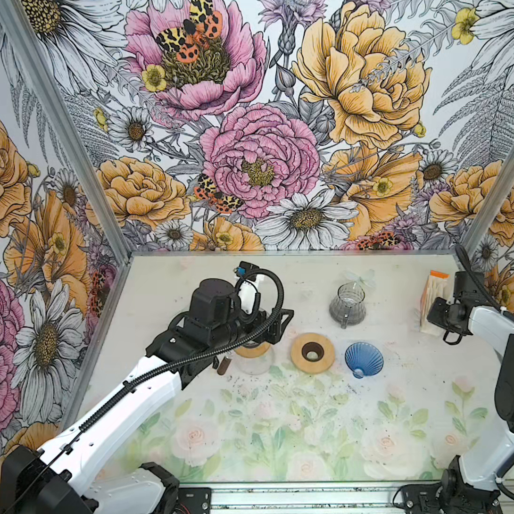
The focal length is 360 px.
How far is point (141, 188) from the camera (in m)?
1.081
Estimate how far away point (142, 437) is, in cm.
84.9
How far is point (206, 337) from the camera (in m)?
0.572
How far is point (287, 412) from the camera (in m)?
0.888
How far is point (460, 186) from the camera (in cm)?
108.3
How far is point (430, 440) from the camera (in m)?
0.844
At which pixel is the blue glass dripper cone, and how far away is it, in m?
(362, 359), 0.938 m
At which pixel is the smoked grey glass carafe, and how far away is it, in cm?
(348, 310), 99.2 cm
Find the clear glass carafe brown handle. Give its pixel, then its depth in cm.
(260, 365), 97.2 cm
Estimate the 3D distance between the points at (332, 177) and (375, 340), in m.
0.494
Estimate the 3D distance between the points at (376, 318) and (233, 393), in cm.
47.7
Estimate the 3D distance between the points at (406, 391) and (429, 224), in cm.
57.4
